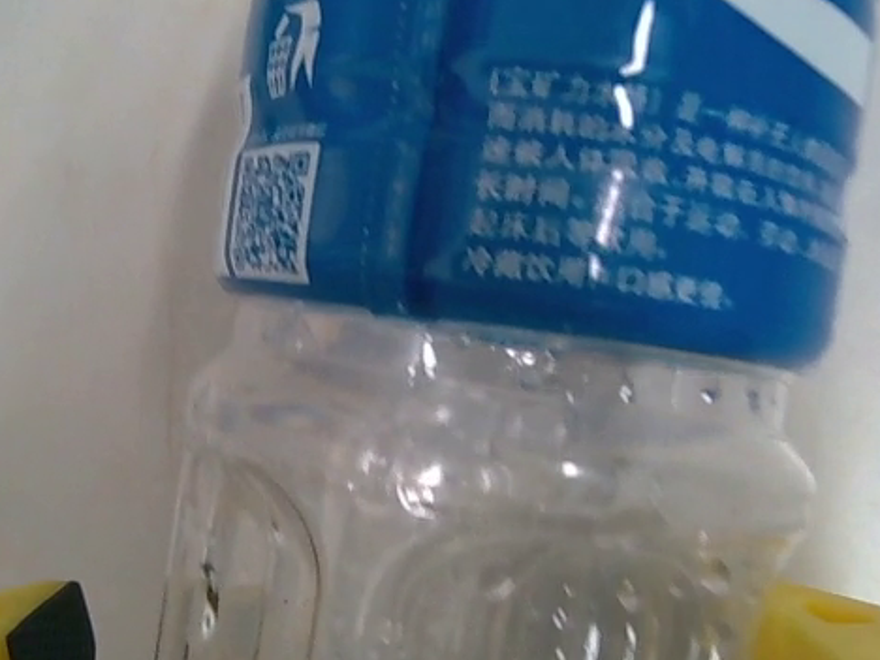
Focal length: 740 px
| gripper advance to level with the blue-labelled bottle at column 536, row 365 | 1.3cm |
| the blue-labelled bottle at column 536, row 365 in-plane end effector correction | right: 1.7cm and up: 2.9cm |
